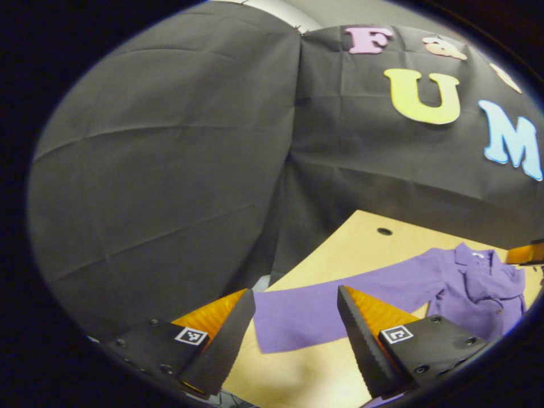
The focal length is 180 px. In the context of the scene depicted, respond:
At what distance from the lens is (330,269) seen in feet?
1.263

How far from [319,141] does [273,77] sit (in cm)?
47.5

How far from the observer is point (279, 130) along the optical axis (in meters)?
0.885

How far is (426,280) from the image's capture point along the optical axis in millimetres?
279

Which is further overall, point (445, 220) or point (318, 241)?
point (318, 241)

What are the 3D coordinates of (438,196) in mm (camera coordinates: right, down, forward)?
(659, -42, 497)

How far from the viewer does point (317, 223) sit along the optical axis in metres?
0.983

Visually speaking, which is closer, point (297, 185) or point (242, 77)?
point (242, 77)

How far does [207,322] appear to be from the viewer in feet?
0.271

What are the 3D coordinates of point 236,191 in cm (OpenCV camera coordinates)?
(-15.6, -6.1, 78.3)

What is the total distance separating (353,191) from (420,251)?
0.459m

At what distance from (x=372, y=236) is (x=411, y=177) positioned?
0.350m

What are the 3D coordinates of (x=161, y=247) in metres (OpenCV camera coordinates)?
(-0.398, 0.169, 0.539)

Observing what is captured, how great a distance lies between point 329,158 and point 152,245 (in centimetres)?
87.5

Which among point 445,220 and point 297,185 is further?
point 297,185

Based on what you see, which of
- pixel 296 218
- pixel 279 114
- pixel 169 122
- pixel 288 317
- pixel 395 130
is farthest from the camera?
pixel 296 218

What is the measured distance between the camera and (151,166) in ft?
1.533

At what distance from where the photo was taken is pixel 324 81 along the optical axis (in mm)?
740

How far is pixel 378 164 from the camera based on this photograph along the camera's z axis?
0.669 m

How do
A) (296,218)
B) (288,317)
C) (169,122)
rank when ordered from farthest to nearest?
(296,218), (169,122), (288,317)

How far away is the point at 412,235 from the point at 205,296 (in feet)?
3.108

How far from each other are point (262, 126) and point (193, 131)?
354 mm

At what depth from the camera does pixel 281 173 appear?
1.007m
